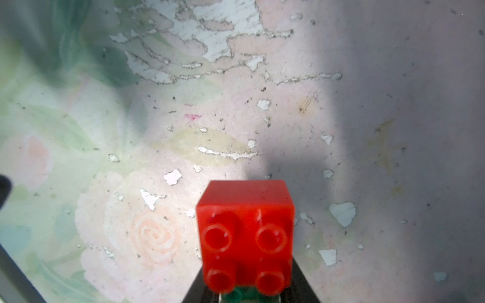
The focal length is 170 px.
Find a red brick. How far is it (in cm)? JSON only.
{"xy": [245, 207], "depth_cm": 5.9}
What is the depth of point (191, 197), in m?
0.124
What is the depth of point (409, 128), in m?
0.117
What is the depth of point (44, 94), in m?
0.110
